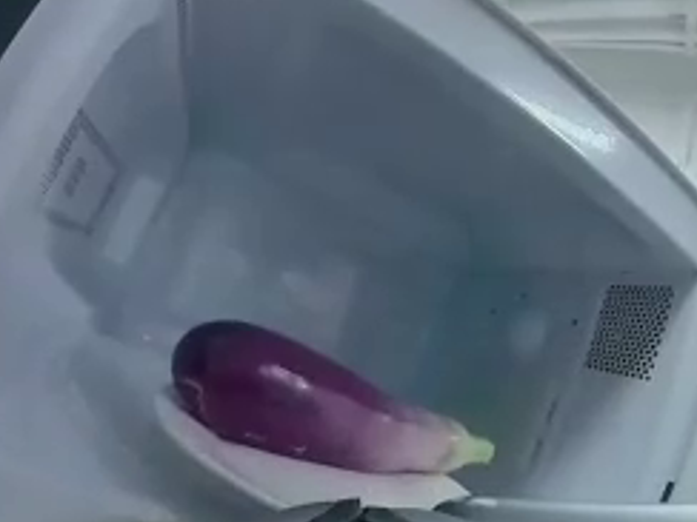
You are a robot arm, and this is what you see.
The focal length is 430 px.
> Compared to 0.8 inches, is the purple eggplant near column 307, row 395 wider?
yes
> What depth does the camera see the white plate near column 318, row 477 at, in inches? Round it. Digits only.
6
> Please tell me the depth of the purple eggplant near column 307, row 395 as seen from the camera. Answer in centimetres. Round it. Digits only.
15
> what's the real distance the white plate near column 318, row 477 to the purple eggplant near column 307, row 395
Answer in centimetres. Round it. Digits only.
3
